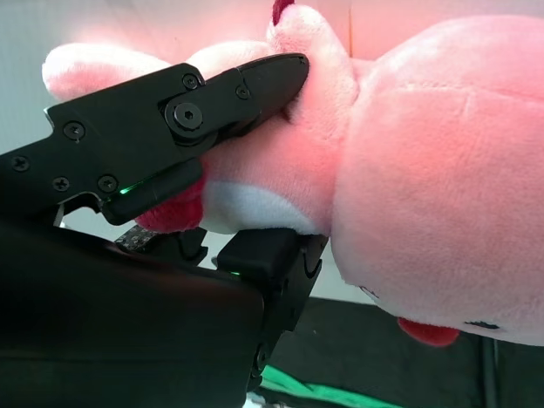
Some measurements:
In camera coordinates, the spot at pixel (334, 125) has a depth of 4.3 inches.
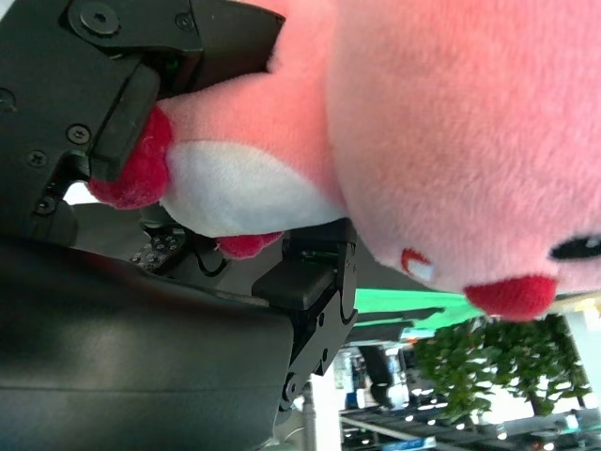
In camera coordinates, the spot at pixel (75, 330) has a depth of 2.1 inches.
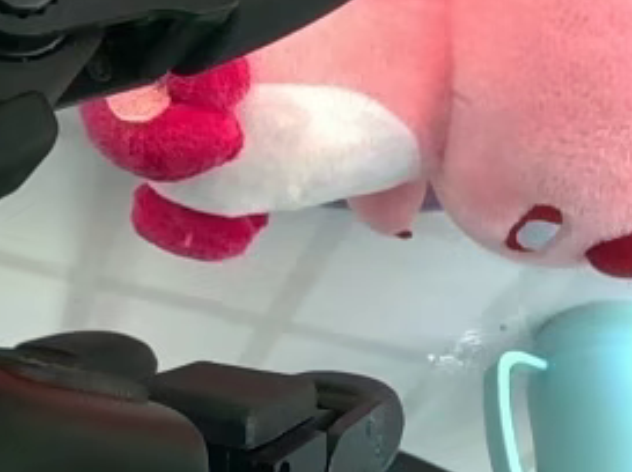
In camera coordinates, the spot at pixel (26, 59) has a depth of 3.3 inches.
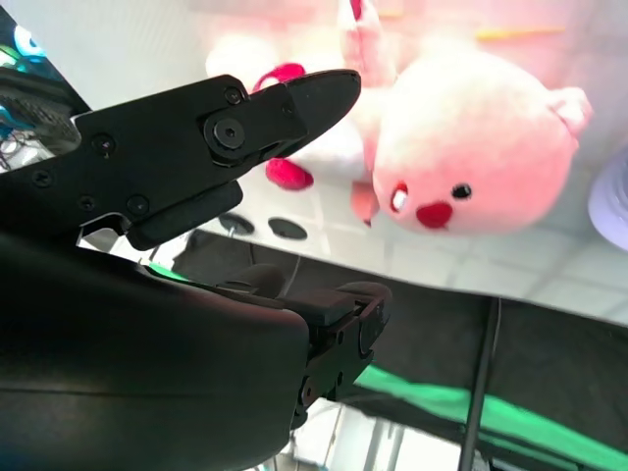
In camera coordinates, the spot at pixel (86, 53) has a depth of 12.6 inches.
